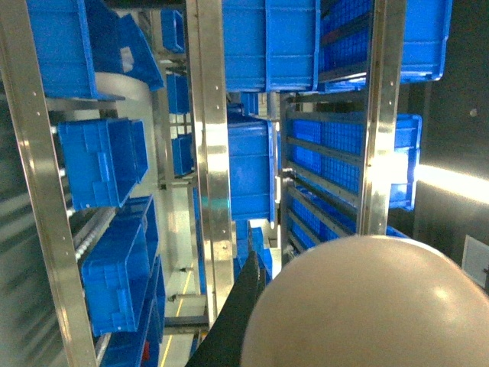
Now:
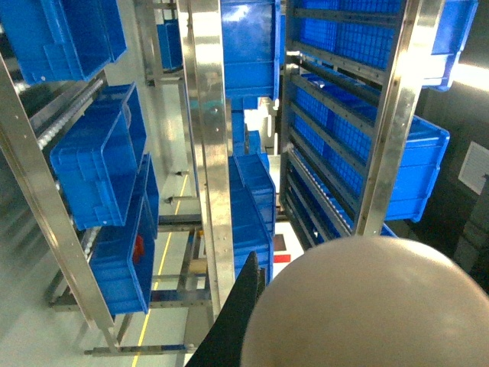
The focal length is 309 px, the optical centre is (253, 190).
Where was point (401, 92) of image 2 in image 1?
[372, 215]
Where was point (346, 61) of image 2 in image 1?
[330, 184]
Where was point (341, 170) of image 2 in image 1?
hidden
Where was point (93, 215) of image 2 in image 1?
[110, 321]
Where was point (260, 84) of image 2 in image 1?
[258, 210]
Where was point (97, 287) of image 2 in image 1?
out of view
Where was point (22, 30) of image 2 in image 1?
[79, 174]
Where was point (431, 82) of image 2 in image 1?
[397, 204]
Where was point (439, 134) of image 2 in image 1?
hidden
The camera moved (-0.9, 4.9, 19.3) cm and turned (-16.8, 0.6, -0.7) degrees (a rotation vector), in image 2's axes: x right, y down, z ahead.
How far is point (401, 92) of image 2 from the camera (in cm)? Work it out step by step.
Match in image 1: (372, 215)
Lens distortion: small
With the camera's turn undone = (372, 215) rotated by (16.8, -0.6, 0.7) degrees = (371, 125)
Shift in y = 125 - 92 = 33 px
Pixels from centre = 125 - 190 = -65 px
Depth = (focal length * move down - pixels from centre * move ahead) / shift = (309 * 4.9 - (-65) * 19.3) / 33 = (1514.1 - (-1254.5)) / 33 = 2768.6 / 33 = 83.9 cm
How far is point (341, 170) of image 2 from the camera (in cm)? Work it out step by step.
Match in image 1: hidden, so can't triangulate
Estimated depth: about 134.9 cm
